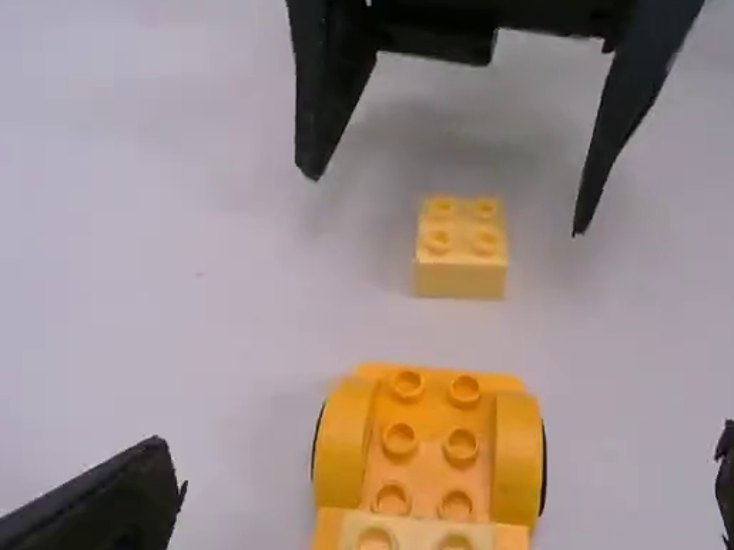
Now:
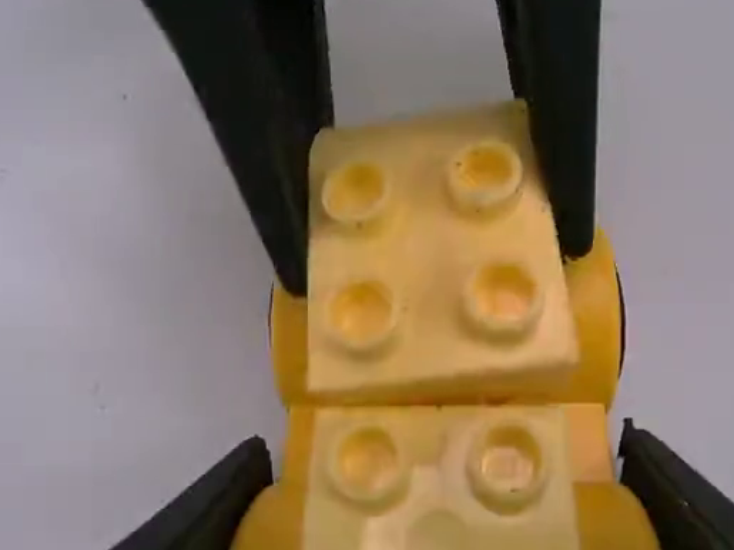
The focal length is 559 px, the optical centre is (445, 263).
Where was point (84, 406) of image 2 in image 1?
hidden
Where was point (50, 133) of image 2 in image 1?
[142, 301]
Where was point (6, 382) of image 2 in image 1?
hidden
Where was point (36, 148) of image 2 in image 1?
[130, 314]
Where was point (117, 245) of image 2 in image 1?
[191, 402]
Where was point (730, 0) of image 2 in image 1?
[669, 230]
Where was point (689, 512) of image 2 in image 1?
on the gripper
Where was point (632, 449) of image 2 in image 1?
on the gripper
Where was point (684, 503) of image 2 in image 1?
on the gripper
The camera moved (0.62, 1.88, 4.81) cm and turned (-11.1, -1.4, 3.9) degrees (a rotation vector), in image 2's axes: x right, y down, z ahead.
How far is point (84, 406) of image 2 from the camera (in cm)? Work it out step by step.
Match in image 1: hidden, so can't triangulate
Estimated depth ≈ 11.5 cm
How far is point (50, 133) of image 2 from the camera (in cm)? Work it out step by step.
Match in image 1: (142, 301)
Lens distortion: small
Without the rotation = (142, 301) rotated by (11.1, 1.4, -3.9) degrees = (158, 213)
Disparity in x = 158 − 50 = 108 px
Pixels from centre = 158 − 445 = -287 px
Depth = (focal length × move right − pixels from centre × move ahead) / disparity = (559 × 0.62 − (-287) × 4.81) / 108 = (346.58 − (-1380.47)) / 108 = 1727.05 / 108 = 16.0 cm
